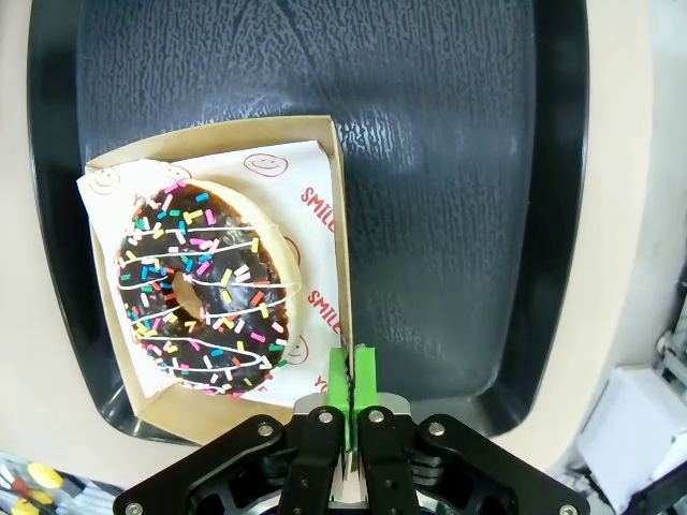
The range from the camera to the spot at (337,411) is 104 mm.
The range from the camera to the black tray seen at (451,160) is 187 mm.
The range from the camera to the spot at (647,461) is 1017 mm.
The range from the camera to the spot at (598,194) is 201 mm.
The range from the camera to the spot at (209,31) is 158 mm.
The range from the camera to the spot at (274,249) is 139 mm.
